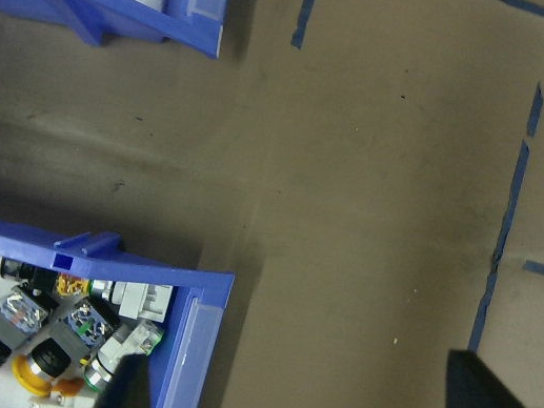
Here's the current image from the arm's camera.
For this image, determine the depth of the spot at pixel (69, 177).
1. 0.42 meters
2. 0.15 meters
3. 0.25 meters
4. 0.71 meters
1
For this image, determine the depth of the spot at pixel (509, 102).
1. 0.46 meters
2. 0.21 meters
1
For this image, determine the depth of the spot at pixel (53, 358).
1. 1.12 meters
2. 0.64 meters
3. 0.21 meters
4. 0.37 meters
4
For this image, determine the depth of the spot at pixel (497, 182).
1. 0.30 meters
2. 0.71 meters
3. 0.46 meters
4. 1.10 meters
3
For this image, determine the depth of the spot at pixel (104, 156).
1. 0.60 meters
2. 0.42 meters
2
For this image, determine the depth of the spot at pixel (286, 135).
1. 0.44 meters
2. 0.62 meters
1
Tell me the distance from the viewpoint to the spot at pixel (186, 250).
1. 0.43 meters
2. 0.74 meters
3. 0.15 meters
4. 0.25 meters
1
